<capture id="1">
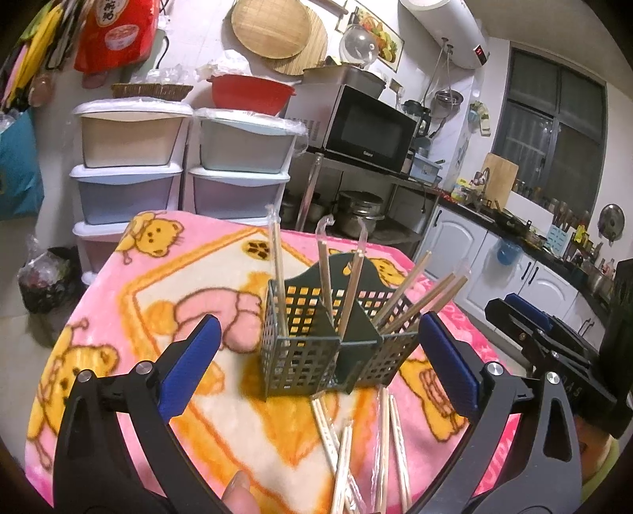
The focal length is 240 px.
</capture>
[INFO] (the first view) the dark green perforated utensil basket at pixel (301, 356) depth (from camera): 22 centimetres.
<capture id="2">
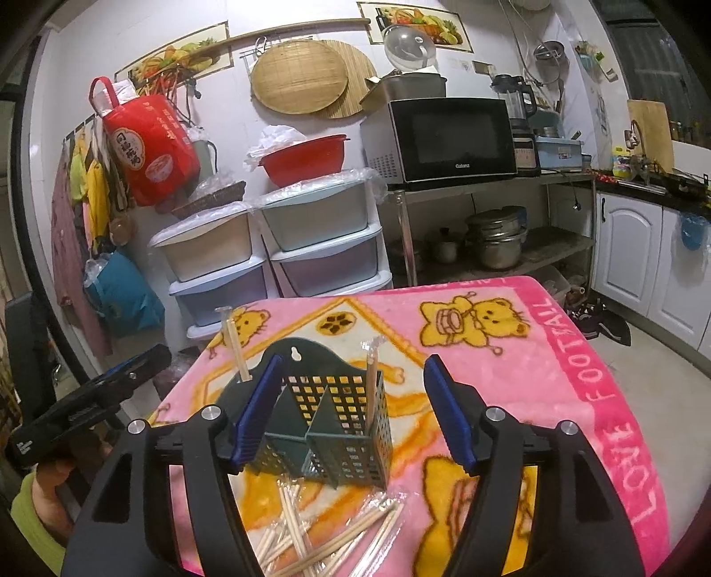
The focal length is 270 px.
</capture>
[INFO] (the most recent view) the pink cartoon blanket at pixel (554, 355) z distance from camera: 34 centimetres.
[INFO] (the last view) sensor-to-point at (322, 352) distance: 26 centimetres.
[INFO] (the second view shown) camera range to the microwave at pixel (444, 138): 68 centimetres.
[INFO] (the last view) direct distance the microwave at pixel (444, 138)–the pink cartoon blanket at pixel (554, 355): 65 centimetres.
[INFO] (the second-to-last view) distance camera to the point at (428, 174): 143 centimetres.
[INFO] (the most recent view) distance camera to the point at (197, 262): 73 centimetres.
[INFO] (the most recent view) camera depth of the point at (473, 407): 8 centimetres.
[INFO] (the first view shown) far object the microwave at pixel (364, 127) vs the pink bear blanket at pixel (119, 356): The microwave.
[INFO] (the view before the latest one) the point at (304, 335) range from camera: 30 centimetres.
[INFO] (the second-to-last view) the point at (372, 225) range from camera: 117 centimetres.
